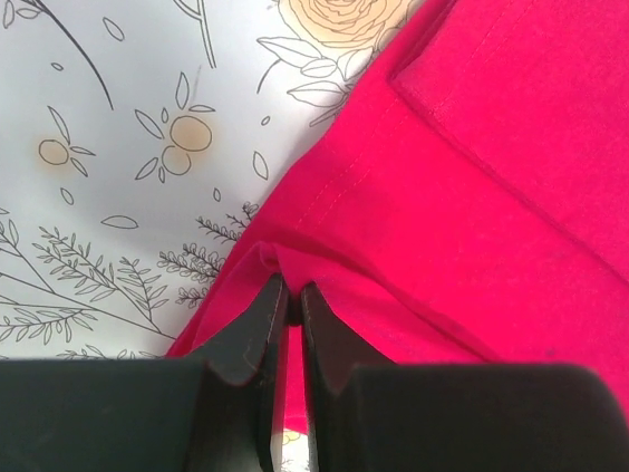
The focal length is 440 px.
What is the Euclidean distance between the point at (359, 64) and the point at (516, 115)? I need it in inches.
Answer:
~2.4 inches
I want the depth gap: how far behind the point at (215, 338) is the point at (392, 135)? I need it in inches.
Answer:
~2.3 inches
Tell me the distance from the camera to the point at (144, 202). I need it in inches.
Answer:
~5.6 inches
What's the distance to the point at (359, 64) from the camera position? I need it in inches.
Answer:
~5.3 inches
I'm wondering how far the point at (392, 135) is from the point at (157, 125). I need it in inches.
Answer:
~3.0 inches
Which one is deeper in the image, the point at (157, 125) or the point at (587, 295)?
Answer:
The point at (587, 295)
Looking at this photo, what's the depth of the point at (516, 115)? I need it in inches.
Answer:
~6.0 inches
